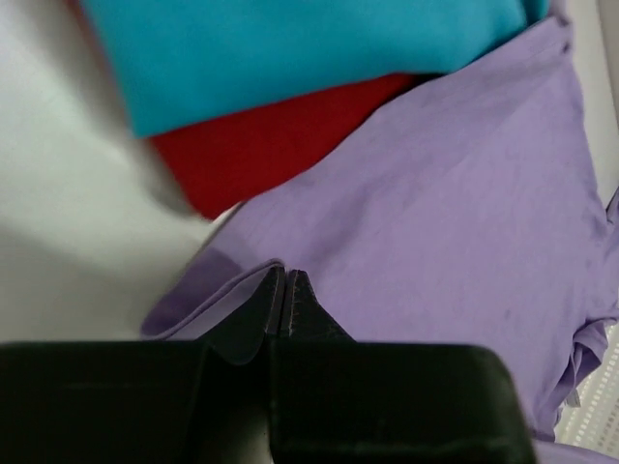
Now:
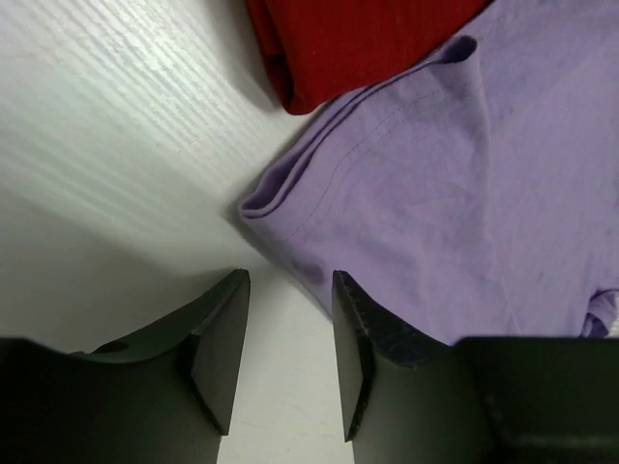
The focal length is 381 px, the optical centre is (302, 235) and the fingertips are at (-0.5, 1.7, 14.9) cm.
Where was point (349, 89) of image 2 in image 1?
[247, 198]
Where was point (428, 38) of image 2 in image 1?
[319, 147]
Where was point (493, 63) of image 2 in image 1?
[395, 154]
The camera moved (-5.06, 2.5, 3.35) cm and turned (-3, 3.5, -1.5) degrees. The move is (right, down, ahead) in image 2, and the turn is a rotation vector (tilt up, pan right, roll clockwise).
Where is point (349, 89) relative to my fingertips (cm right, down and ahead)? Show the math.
In image 1: (247, 198)
Lens distortion: small
Corrected for the turn = (247, 198) rotated by (3, -3.5, 1.5) degrees = (224, 175)
Disparity in x = 224 − 349 = -125 px
Pixels from centre = 224 − 302 = -78 px
Depth = (focal length × move right − pixels from centre × move ahead) ÷ disparity = (381 × (-5.06) − (-78) × 3.35) ÷ (-125) = (-1927.86 − (-261.3)) ÷ (-125) = -1666.56 ÷ (-125) = 13.3 cm
Right of the camera = (x − centre x) × depth ÷ focal length = (349 − 302) × 13.3 ÷ 381 = 1.6 cm
Down from the camera = (y − centre y) × depth ÷ focal length = (89 − 235) × 13.3 ÷ 381 = -5.1 cm
From the fingertips = (right, down, depth) − fingertips = (1.6, -5.1, 13.3) − (-0.5, 1.7, 14.9) = (2.1, -6.8, -1.6) cm
Is that point where the fingertips would close? no
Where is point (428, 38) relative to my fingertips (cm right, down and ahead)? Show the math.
In image 1: (319, 147)
Lens distortion: small
Corrected for the turn = (319, 147) rotated by (3, -3.5, 1.5) degrees = (298, 126)
Disparity in x = 298 − 428 = -130 px
Pixels from centre = 298 − 302 = -4 px
Depth = (focal length × move right − pixels from centre × move ahead) ÷ disparity = (381 × (-5.06) − (-4) × 3.35) ÷ (-130) = (-1927.86 − (-13.4)) ÷ (-130) = -1914.46 ÷ (-130) = 14.7 cm
Right of the camera ≈ 5.0 cm
Down from the camera ≈ -7.7 cm
From the fingertips = (right, down, depth) − fingertips = (5.0, -7.7, 14.7) − (-0.5, 1.7, 14.9) = (5.5, -9.4, -0.2) cm
Is that point where the fingertips would close? no
